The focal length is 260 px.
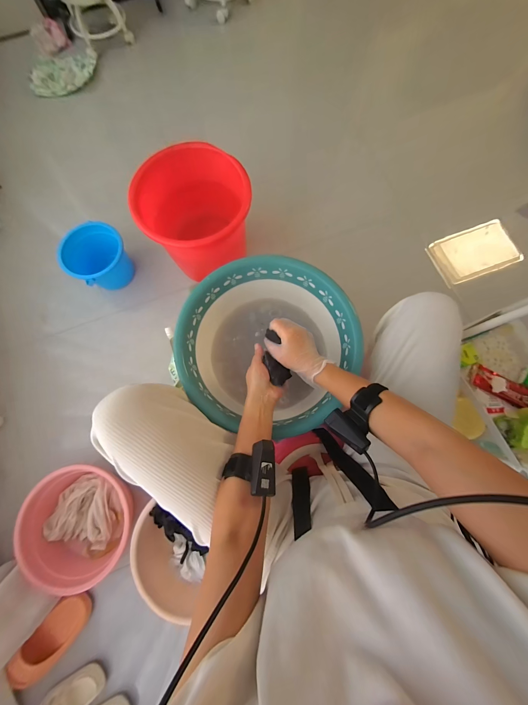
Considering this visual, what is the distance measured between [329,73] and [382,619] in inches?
87.55

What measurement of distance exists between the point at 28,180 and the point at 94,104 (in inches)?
20.96

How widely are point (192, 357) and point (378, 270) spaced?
4.509 feet

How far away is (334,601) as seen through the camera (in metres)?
0.221

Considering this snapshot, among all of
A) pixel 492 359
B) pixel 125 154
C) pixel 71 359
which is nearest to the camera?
pixel 492 359

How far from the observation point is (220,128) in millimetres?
1662

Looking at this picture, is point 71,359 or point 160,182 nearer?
point 160,182

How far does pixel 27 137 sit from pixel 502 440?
2.181 meters

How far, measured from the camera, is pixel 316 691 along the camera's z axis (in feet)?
0.564

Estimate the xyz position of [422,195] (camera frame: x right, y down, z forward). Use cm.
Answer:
(75.7, -74.9, 123.4)

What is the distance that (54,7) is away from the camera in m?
1.304

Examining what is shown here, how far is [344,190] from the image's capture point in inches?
61.19

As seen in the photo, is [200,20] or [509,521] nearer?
[509,521]

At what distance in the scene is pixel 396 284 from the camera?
1447 millimetres

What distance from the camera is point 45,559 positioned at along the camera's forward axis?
0.703 meters

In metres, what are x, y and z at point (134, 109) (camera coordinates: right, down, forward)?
(-0.730, -1.374, 1.459)

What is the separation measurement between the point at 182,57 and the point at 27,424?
79.89 inches

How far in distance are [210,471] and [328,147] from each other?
6.200ft

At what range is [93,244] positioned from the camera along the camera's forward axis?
2.870 ft

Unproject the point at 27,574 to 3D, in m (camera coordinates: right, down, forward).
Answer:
(-0.615, 0.577, 0.671)

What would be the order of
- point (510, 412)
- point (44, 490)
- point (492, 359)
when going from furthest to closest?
point (44, 490)
point (492, 359)
point (510, 412)

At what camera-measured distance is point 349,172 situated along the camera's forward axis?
1.518 m

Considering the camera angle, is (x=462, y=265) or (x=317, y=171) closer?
(x=462, y=265)
